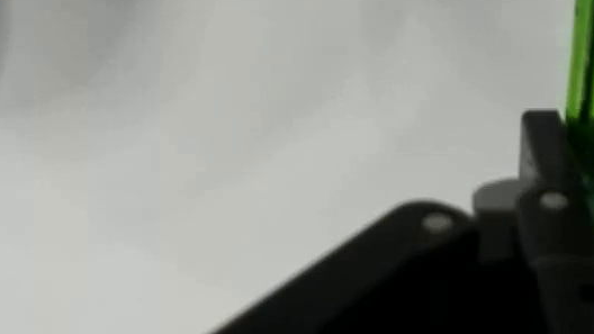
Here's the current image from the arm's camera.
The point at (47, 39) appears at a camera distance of 33.3 cm.
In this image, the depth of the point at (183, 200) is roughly 36.1 cm.
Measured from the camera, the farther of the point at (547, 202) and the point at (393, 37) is the point at (393, 37).
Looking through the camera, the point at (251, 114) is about 33.4 cm away.
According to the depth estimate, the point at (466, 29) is 29.9 cm from the camera.
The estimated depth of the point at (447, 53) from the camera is 30.5 cm.
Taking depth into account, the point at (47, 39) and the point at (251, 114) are 8.2 cm apart.
